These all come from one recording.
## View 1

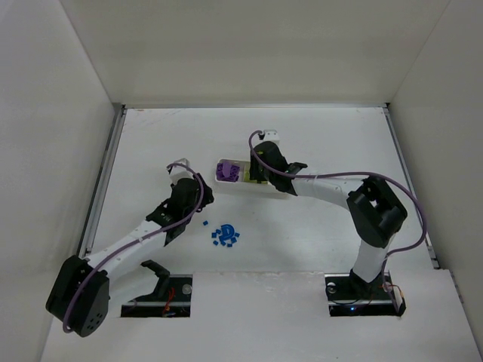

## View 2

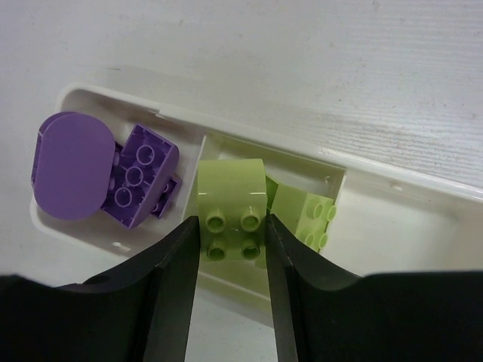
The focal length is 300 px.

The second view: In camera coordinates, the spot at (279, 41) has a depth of 0.215 m.
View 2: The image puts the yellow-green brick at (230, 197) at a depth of 0.138 m.
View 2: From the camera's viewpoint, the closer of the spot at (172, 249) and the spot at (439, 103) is the spot at (172, 249).
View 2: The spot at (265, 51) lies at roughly 0.217 m from the camera.
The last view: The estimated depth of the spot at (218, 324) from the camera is 0.224 m.
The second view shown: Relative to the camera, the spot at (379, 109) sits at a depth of 0.201 m.
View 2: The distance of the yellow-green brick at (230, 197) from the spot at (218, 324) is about 0.132 m.
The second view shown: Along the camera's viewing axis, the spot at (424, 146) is 0.195 m out.
